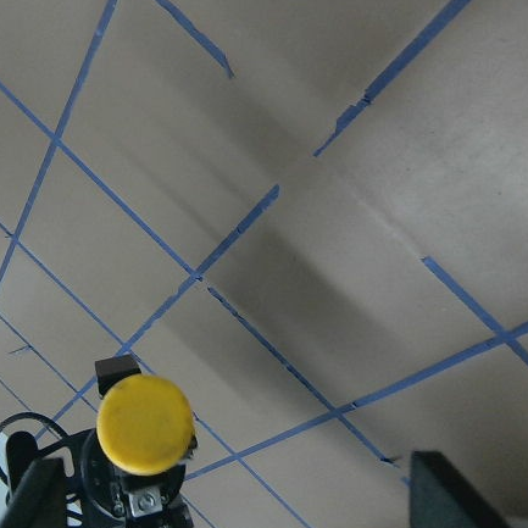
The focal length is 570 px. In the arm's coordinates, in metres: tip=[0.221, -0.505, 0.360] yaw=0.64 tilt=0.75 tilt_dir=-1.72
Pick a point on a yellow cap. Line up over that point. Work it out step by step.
Yellow cap: at (145, 416)
Where the gripper would land: (487, 94)
Gap right in the picture ~ -0.105 m
Gap up in the picture ~ -0.130 m
Picture right, in the arm's axes = (cos(yaw), sin(yaw)) = (cos(0.64), sin(0.64)) = (0.802, 0.597)
Picture up, in the arm's axes = (-sin(yaw), cos(yaw)) = (-0.597, 0.802)
Move = gap right * picture right + gap up * picture up = -0.105 * (0.802, 0.597) + (-0.130) * (-0.597, 0.802) = (-0.007, -0.167) m
New position = tip + move = (0.221, -0.505) + (-0.007, -0.167) = (0.214, -0.672) m
Length of the move = sqrt((-0.007)**2 + (-0.167)**2) = 0.167 m
Lined up before the move (within 0.02 m)? 0.167 >= 0.02, so no
